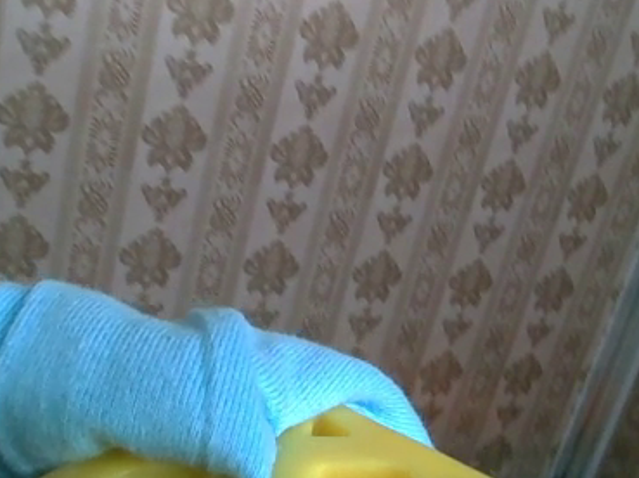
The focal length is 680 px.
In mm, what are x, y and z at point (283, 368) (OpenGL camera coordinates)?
(-4, -15, -79)

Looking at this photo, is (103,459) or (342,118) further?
(342,118)

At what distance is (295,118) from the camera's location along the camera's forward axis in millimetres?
722

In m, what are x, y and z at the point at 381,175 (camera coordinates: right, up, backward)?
(0.071, 0.074, -0.793)

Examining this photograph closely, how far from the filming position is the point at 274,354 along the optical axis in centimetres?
7.9

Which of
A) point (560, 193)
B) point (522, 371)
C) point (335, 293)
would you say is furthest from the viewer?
point (522, 371)

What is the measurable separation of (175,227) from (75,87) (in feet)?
0.60

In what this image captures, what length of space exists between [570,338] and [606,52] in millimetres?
409

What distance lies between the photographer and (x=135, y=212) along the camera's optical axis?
0.69 meters

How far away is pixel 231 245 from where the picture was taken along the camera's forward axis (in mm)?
751

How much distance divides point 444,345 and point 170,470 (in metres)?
0.89

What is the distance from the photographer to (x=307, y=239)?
0.79m

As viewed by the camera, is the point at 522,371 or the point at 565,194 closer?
the point at 565,194

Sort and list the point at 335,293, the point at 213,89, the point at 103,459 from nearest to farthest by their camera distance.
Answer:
the point at 103,459 → the point at 213,89 → the point at 335,293

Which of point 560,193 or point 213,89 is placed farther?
point 560,193

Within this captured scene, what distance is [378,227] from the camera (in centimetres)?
81.9

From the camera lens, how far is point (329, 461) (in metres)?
0.07

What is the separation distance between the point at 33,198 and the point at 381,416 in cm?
63.1

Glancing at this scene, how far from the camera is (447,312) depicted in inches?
35.96

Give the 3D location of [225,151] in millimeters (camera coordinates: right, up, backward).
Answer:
(-100, 93, -706)

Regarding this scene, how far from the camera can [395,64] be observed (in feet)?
2.44

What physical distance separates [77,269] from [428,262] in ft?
1.40
